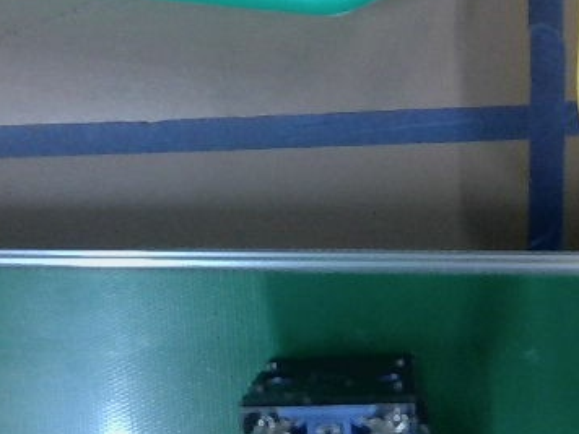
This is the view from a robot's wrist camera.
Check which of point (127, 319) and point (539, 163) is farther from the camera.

Point (539, 163).

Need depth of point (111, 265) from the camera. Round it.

Approx. 17 centimeters.

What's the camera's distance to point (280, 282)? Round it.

Approx. 16 centimeters.

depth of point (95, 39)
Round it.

Approx. 24 centimeters.

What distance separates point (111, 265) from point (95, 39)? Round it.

Approx. 10 centimeters.

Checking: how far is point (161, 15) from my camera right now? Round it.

Approx. 23 centimeters.

